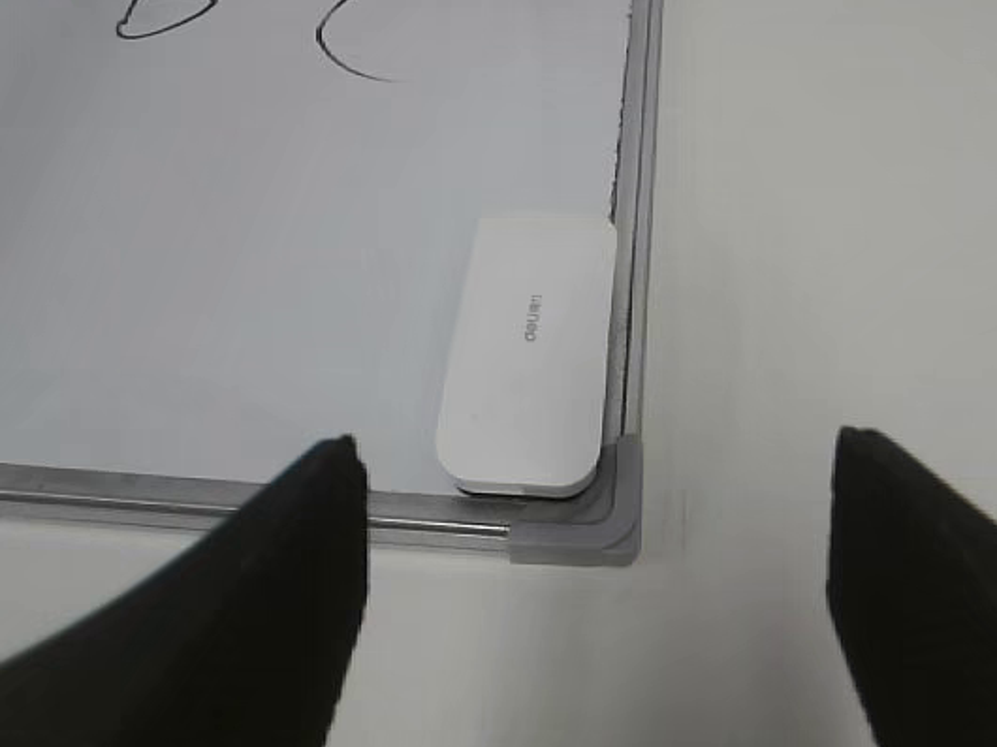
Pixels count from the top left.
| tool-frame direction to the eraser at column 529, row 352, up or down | Down. |
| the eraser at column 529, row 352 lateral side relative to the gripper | Left. |
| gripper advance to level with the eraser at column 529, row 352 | 23.7 centimeters. |
